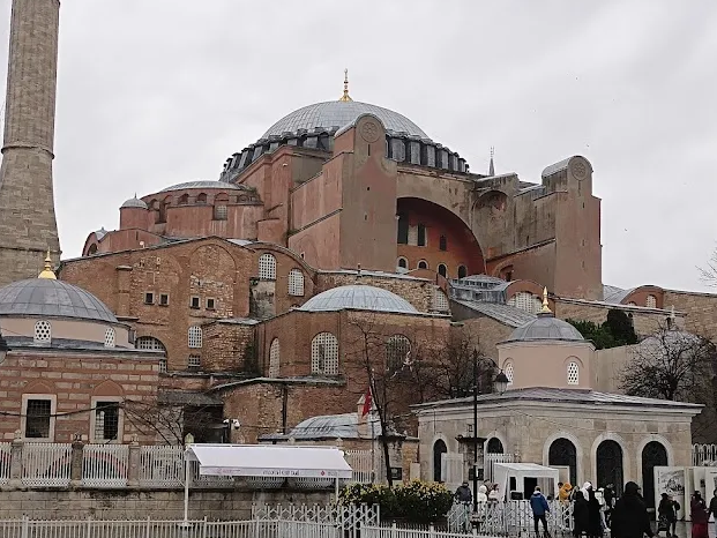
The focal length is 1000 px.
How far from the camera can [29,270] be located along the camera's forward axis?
31.6m

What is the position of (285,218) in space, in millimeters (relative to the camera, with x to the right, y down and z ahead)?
(-3093, -2120, 42700)

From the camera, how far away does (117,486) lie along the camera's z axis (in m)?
16.8

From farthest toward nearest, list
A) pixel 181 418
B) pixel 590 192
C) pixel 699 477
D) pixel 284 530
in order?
pixel 590 192, pixel 181 418, pixel 699 477, pixel 284 530

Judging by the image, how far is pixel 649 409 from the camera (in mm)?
22082

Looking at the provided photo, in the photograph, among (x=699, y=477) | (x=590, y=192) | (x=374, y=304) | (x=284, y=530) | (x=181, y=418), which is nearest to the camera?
(x=284, y=530)

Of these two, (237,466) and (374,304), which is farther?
(374,304)

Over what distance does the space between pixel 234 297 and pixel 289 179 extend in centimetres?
954

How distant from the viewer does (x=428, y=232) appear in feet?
149

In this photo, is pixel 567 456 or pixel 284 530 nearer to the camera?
pixel 284 530

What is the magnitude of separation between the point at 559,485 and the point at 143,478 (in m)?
8.09

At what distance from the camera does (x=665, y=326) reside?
40677 mm

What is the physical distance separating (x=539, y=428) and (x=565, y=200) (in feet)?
73.1

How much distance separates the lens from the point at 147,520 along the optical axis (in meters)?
15.6

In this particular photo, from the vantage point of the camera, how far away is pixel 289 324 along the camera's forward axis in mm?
31459

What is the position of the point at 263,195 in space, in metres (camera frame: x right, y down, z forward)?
(-4.27, -3.29, 45.34)

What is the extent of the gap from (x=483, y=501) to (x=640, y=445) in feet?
18.7

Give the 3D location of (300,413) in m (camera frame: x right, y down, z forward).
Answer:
(-1.69, 4.25, 29.26)

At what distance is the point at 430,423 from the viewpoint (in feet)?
78.3

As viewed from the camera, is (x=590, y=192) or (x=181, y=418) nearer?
(x=181, y=418)

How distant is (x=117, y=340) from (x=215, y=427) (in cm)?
510

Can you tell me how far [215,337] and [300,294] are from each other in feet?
13.6

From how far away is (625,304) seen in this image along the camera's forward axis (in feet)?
140
